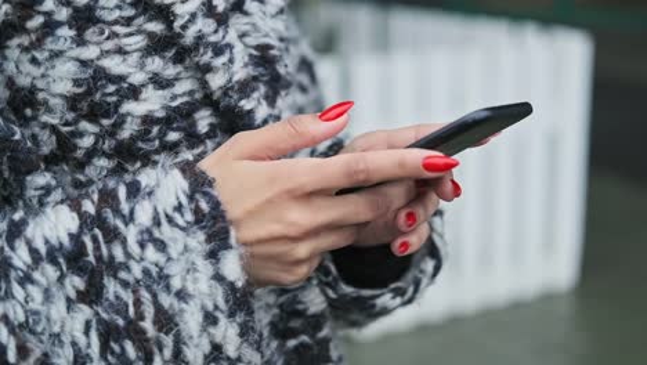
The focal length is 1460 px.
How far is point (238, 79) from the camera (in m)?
0.95
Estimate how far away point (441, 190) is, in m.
0.95
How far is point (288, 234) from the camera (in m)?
0.88
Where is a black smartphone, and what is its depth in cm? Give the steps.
Position in the image: (469, 130)
Endpoints: (336, 194), (530, 104)
Size in pixels = sqrt((530 - 336)^2 + (194 - 104)^2) = 214 px
True size ≈ 13.0 cm
Depth = focal length * true size / size in pixels = 1460 * 13.0 / 214 = 88.7 cm
